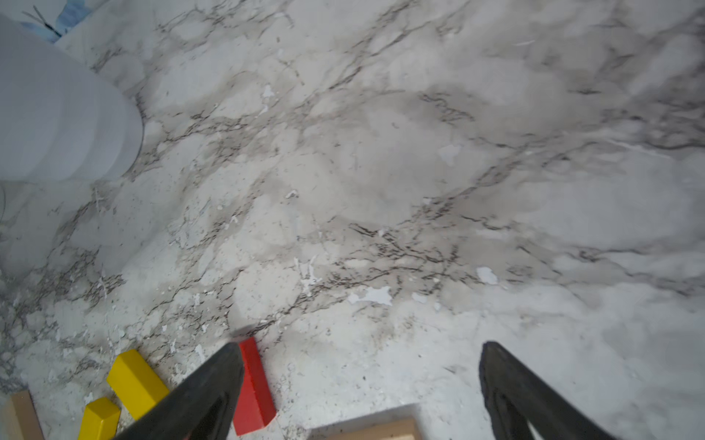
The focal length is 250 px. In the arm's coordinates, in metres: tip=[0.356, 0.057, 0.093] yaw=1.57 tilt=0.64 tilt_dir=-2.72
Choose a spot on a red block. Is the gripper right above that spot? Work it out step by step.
Red block: at (255, 411)
Going straight down, the gripper lands at: (390, 308)
Gap right in the picture ~ -0.101 m
Gap up in the picture ~ -0.076 m
Picture right, in the arm's axes = (cos(yaw), sin(yaw)) = (cos(1.57), sin(1.57)) = (0.001, 1.000)
Picture up, in the arm's axes = (-sin(yaw), cos(yaw)) = (-1.000, 0.001)
Move = gap right * picture right + gap up * picture up = -0.101 * (0.001, 1.000) + (-0.076) * (-1.000, 0.001) = (0.076, -0.101) m
Target = tip + move = (0.356, 0.057) + (0.076, -0.101) = (0.432, -0.044) m
Length of the move = sqrt(0.076**2 + (-0.101)**2) = 0.126 m
Lined up (within 0.02 m)? 0.126 >= 0.02, so no
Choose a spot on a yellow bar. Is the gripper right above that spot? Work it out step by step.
Yellow bar: at (138, 387)
Going straight down, the gripper lands at: (390, 308)
Gap right in the picture ~ -0.230 m
Gap up in the picture ~ -0.080 m
Picture right, in the arm's axes = (cos(yaw), sin(yaw)) = (cos(1.57), sin(1.57)) = (0.001, 1.000)
Picture up, in the arm's axes = (-sin(yaw), cos(yaw)) = (-1.000, 0.001)
Move = gap right * picture right + gap up * picture up = -0.230 * (0.001, 1.000) + (-0.080) * (-1.000, 0.001) = (0.080, -0.230) m
Target = tip + move = (0.356, 0.057) + (0.080, -0.230) = (0.436, -0.173) m
Length of the move = sqrt(0.080**2 + (-0.230)**2) = 0.244 m
Lined up (within 0.02 m)? 0.244 >= 0.02, so no
